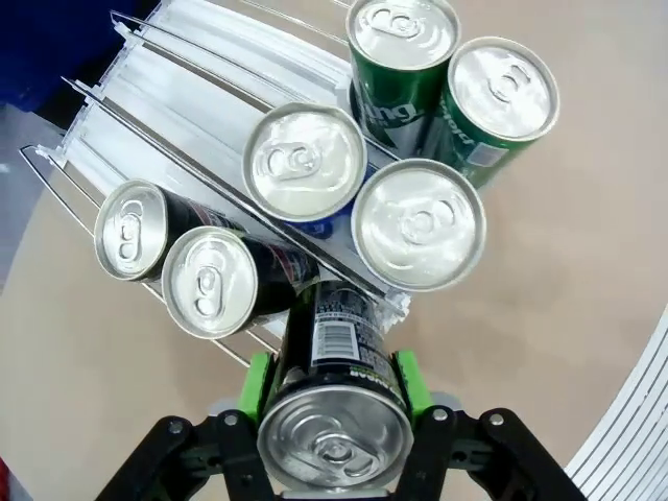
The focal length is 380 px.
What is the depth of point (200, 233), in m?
0.163
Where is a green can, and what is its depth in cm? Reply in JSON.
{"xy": [404, 41], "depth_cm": 14.7}
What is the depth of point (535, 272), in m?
0.272
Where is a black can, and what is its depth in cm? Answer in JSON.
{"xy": [142, 218], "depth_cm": 16.6}
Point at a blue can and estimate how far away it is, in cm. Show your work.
Location: (305, 153)
Edge pixels: (278, 218), (333, 107)
Size in the image = √((333 − 278)² + (218 − 107)²) = 124 px
Actual size ≈ 5.1 cm
Distance from the camera = focal length × actual size ÷ size in the image = 380 × 5.1 ÷ 124 = 15.6 cm
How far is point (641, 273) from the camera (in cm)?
26.0
